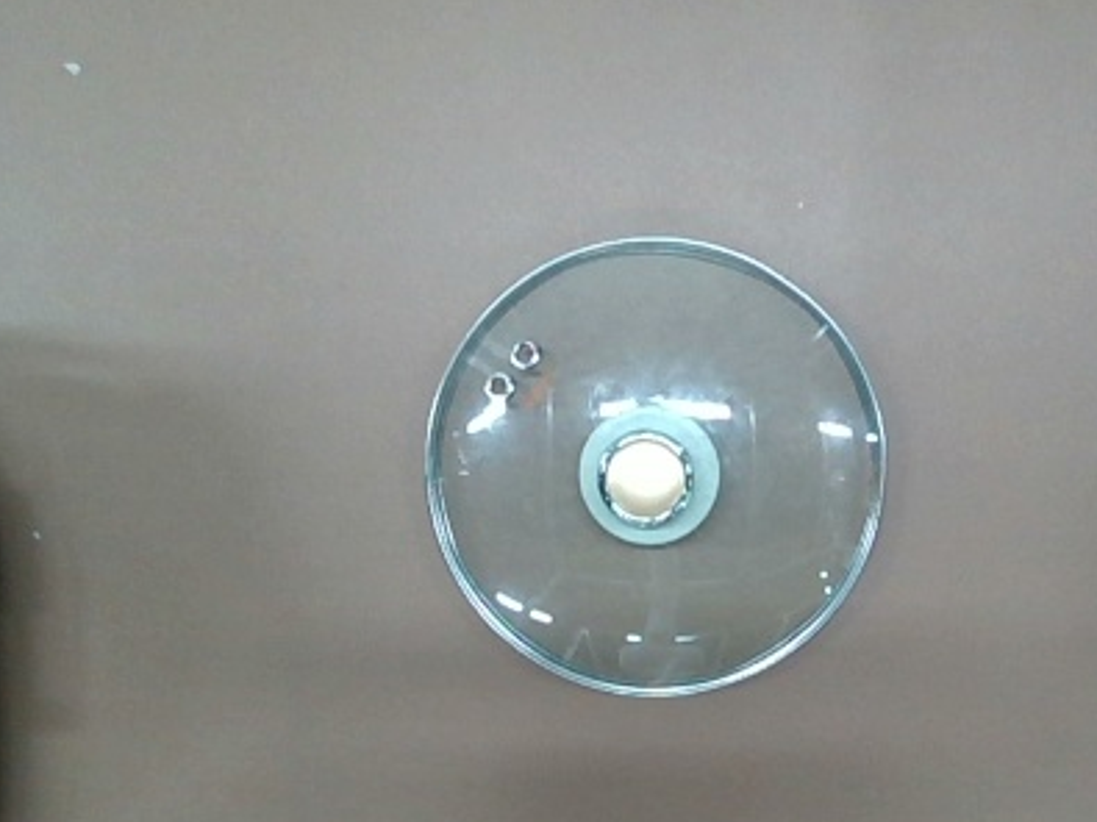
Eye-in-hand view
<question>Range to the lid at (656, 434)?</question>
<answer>Somewhere near 0.520m.</answer>
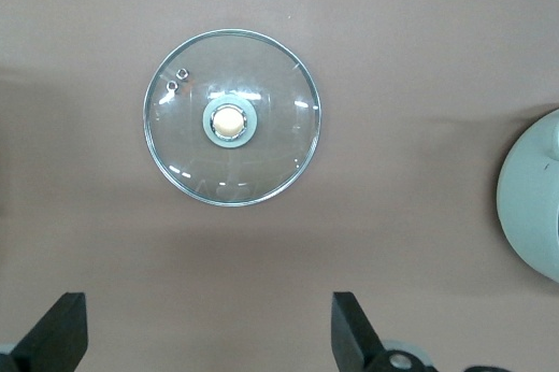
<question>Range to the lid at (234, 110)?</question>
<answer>Somewhere near 0.516m.</answer>
